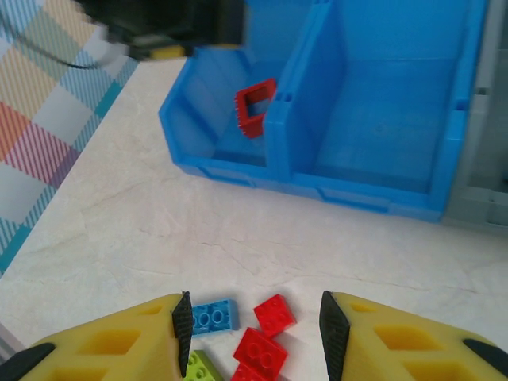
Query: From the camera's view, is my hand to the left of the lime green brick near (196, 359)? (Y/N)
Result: N
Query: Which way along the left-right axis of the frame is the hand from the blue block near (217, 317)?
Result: right
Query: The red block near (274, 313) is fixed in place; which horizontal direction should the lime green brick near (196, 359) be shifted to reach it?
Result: right
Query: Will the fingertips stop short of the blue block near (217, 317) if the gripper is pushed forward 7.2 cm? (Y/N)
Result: Y
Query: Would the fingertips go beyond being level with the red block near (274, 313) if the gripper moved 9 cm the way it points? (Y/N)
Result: N
